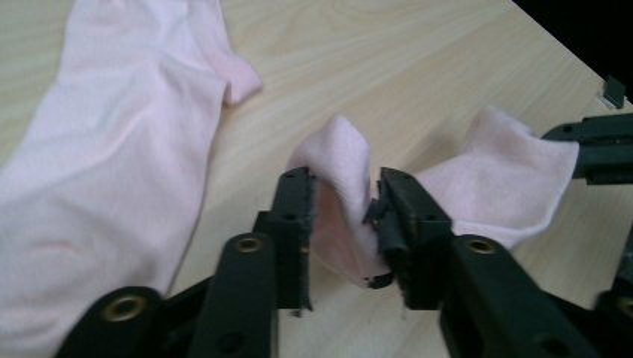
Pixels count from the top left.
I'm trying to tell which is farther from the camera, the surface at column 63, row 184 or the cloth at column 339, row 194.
the surface at column 63, row 184
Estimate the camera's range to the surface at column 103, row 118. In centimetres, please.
approximately 14.6cm
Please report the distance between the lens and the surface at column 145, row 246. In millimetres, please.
approximately 127mm
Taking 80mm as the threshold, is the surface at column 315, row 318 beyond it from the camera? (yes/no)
yes
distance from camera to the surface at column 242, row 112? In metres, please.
approximately 0.172m
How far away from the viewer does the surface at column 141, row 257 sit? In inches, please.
approximately 4.7in
